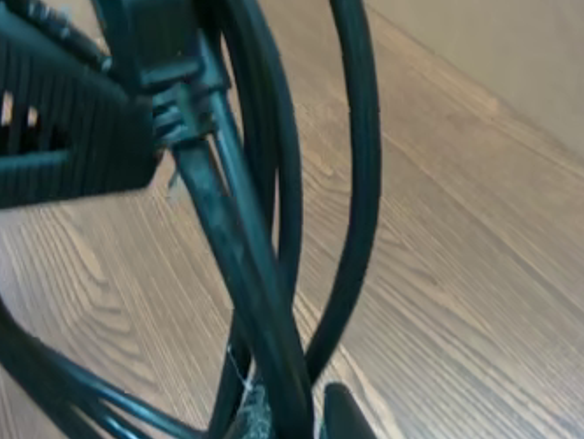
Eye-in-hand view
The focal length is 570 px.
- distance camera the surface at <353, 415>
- roughly 8.0 cm
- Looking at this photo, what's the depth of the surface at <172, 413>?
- roughly 51.8 cm
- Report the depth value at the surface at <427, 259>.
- roughly 59.8 cm
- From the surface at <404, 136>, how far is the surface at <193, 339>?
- roughly 36.2 cm
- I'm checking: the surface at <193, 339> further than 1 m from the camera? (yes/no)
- no
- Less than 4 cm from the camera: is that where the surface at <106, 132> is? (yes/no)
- no
